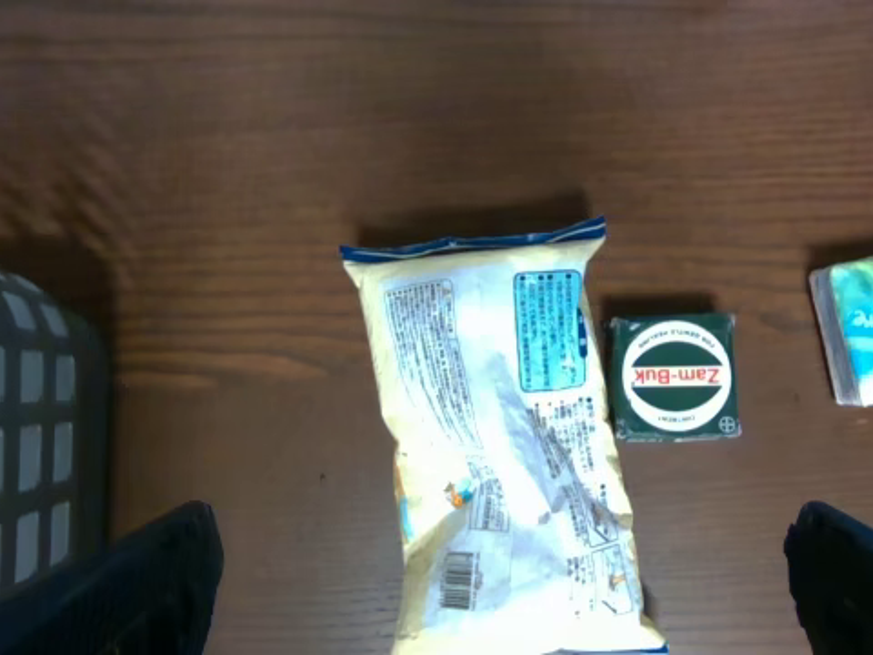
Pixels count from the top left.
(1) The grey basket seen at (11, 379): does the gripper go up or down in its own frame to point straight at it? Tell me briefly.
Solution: Go down.
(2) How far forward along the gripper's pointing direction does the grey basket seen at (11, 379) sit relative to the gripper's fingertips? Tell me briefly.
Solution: Approx. 13.1 cm.
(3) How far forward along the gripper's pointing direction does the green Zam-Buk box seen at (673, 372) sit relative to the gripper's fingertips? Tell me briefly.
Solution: Approx. 18.7 cm.
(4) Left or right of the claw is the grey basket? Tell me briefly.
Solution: left
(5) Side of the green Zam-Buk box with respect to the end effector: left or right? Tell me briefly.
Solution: Right, I think.
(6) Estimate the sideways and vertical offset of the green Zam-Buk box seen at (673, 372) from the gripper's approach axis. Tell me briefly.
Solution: Move the gripper 8.8 cm right and 7.9 cm down.
